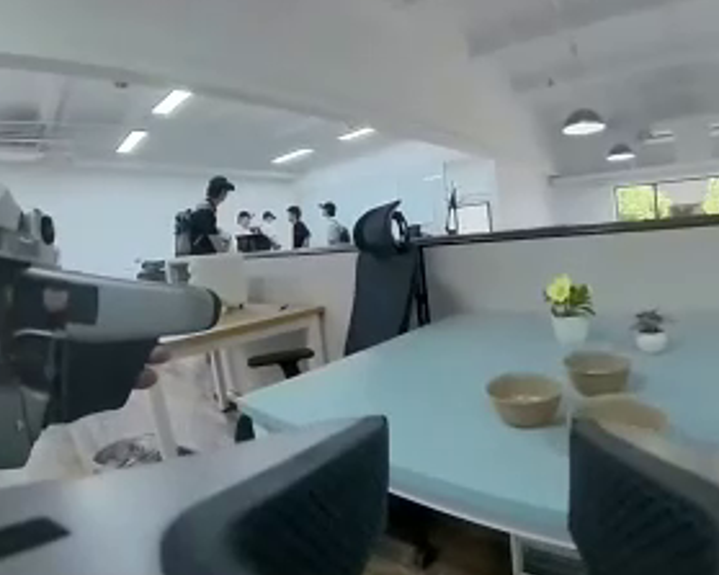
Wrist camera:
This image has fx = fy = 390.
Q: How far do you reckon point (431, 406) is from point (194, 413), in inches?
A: 97.4
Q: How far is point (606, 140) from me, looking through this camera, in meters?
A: 4.876
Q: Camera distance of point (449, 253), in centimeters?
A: 129.9
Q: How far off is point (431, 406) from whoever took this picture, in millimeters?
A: 615
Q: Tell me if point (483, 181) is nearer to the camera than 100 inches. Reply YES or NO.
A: NO.
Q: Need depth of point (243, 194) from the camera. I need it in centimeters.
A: 586.1
